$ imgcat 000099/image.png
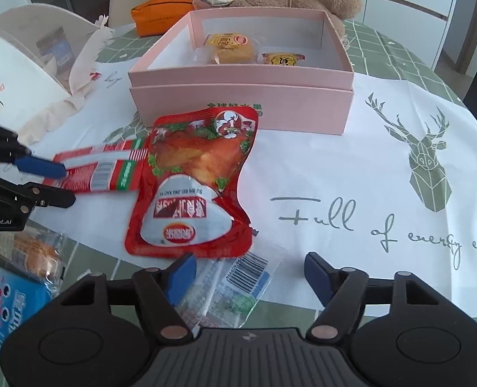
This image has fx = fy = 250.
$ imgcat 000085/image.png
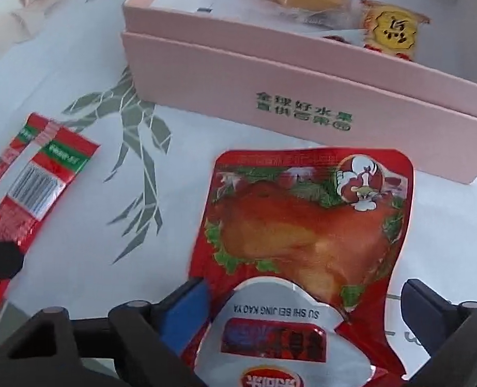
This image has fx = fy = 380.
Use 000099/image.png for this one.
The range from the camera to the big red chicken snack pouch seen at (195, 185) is 17.2 centimetres.
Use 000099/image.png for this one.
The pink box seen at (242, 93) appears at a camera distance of 19.8 centimetres.
